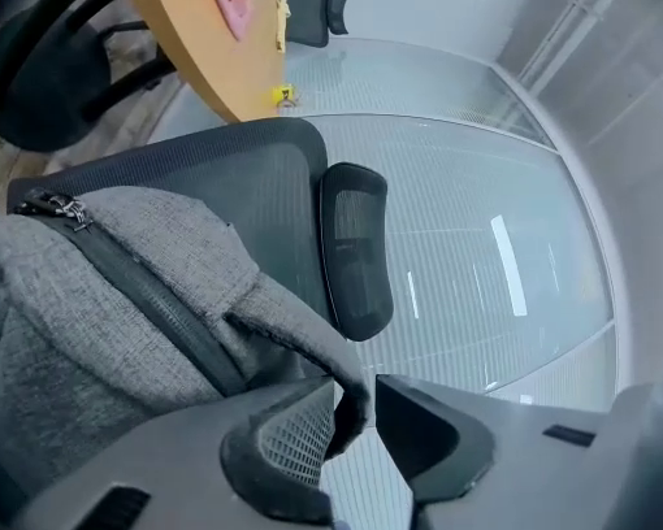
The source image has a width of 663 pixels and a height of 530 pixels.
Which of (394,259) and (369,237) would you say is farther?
(394,259)

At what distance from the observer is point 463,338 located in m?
0.483

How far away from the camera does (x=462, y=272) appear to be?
53.3 centimetres

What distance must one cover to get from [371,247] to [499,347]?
21.42 inches

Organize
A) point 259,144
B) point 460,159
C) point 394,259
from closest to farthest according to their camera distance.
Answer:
point 259,144
point 394,259
point 460,159

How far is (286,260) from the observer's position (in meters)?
0.341

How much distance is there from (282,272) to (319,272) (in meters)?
0.077

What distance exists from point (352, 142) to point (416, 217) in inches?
14.43

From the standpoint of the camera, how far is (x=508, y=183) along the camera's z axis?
61.3 centimetres

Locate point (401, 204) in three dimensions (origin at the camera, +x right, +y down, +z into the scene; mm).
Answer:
(220, -197, 594)

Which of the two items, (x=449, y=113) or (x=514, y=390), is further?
(x=449, y=113)

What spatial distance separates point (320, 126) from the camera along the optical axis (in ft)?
2.242

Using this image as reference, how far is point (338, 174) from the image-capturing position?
329mm

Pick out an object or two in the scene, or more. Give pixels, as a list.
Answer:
- bag [107, 326]

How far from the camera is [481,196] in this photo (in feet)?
1.960

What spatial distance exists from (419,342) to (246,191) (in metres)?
0.539

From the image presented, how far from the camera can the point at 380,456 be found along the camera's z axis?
0.399 meters

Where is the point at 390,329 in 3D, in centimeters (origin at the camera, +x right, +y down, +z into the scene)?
(16.1, 17.7, 50.3)
